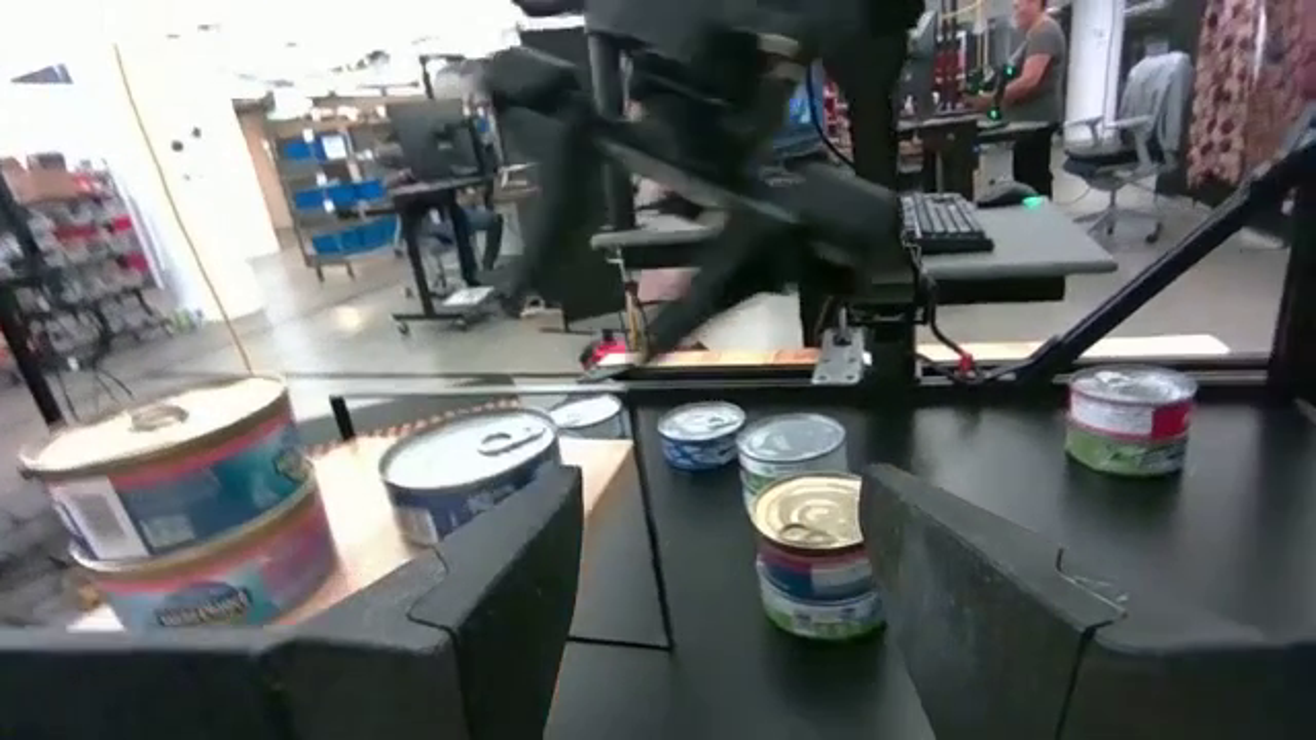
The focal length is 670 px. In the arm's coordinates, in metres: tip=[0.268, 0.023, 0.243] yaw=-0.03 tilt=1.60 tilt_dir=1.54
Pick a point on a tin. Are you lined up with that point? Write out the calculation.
Tin: at (459, 465)
Where the gripper would land if lowered straight down: below the picture
Offset right in the picture ≈ -0.111 m
Offset up in the picture ≈ 0.176 m
Picture right, in the arm's axes = (cos(yaw), sin(yaw)) = (cos(-0.03), sin(-0.03)) = (1.000, -0.030)
Picture up, in the arm's axes = (-sin(yaw), cos(yaw)) = (0.030, 1.000)
Move = offset right × picture right + offset up × picture up = -0.111 × (1.000, -0.030) + 0.176 × (0.030, 1.000) = (-0.106, 0.179) m
Goal = tip + move = (0.268, 0.023) + (-0.106, 0.179) = (0.162, 0.202) m
Distance to move = √((-0.106)² + 0.179²) = 0.208 m
Lined up (within 0.02 m)? 0.208 ≥ 0.02, so no
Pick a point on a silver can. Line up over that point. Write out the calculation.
Silver can: at (792, 442)
Where the gripper would land if lowered straight down: below the picture
Offset right in the picture ≈ 0.073 m
Offset up in the picture ≈ 0.386 m
Picture right, in the arm's axes = (cos(yaw), sin(yaw)) = (cos(-0.03), sin(-0.03)) = (1.000, -0.030)
Picture up, in the arm's axes = (-sin(yaw), cos(yaw)) = (0.030, 1.000)
Move = offset right × picture right + offset up × picture up = 0.073 × (1.000, -0.030) + 0.386 × (0.030, 1.000) = (0.085, 0.384) m
Goal = tip + move = (0.268, 0.023) + (0.085, 0.384) = (0.353, 0.407) m
Distance to move = √(0.085² + 0.384²) = 0.393 m
Lined up to begin with (within 0.02 m)? 0.393 ≥ 0.02, so no
